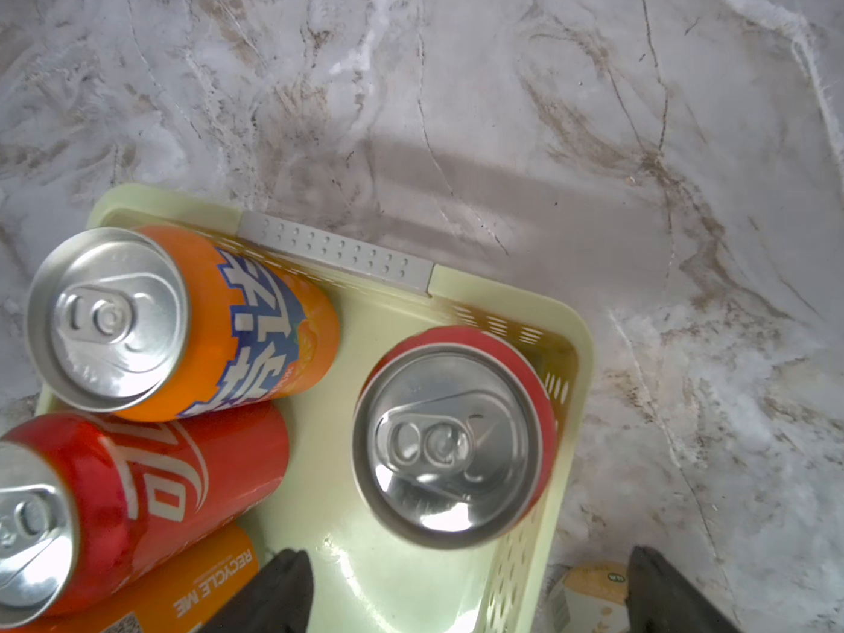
Q1. Align with the red can at <69, 504>: left or right? Answer in a sentence.
A1. With the gripper as reference, the red can at <69, 504> sits to the left.

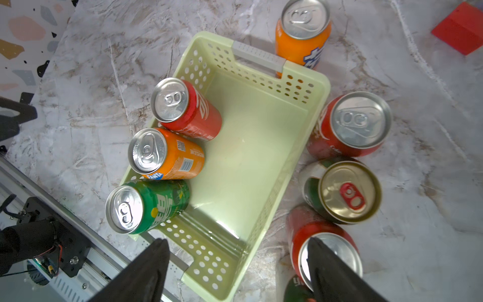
Q2. Align with the green can at <143, 202>: left or right? Answer in a sentence.
A2. With the gripper as reference, the green can at <143, 202> sits to the left.

